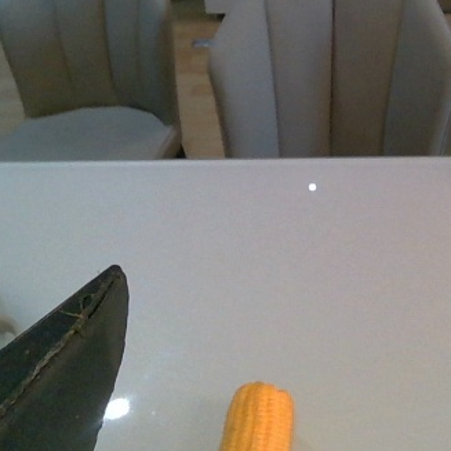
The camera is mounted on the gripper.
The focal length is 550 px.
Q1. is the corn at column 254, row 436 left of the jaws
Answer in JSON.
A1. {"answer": true}

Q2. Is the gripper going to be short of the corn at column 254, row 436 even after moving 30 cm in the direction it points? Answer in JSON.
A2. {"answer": false}

